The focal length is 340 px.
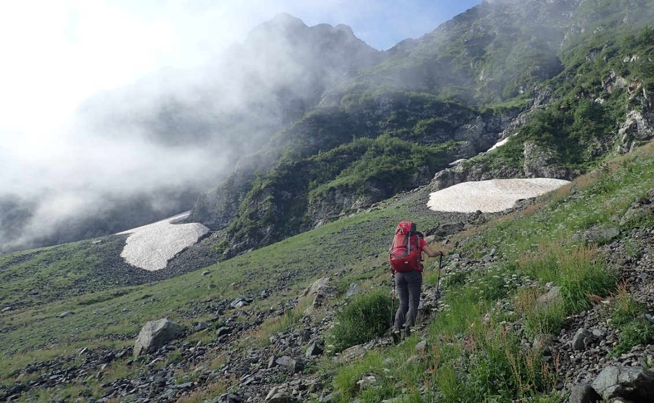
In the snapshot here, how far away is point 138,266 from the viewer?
69438 millimetres

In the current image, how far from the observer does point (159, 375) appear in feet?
43.8

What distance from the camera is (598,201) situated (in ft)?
36.3

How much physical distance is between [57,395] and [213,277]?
25118 mm

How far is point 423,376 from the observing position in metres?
5.09

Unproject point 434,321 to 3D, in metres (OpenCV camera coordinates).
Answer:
(2.28, 2.54, 7.23)

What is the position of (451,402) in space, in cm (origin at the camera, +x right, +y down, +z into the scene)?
(157, 252, 430)

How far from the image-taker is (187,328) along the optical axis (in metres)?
19.5

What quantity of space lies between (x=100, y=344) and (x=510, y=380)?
23.6 metres

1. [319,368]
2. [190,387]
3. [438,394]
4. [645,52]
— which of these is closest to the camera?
[438,394]

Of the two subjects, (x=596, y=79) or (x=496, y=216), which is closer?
(x=496, y=216)

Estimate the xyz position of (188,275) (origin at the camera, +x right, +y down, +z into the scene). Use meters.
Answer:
(-20.50, 10.91, 50.62)

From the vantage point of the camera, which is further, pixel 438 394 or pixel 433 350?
pixel 433 350

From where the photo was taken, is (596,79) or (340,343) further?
(596,79)

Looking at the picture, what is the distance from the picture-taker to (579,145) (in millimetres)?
57656

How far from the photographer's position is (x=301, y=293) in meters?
21.6

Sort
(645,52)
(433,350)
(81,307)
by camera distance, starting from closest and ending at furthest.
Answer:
(433,350) < (81,307) < (645,52)

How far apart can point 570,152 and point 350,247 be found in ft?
150

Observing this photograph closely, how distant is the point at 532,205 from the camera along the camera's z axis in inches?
767

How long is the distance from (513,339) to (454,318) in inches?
79.1

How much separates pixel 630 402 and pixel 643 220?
5.73m

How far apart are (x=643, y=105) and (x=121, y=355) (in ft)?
237

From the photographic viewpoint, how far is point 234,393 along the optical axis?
7.79 metres
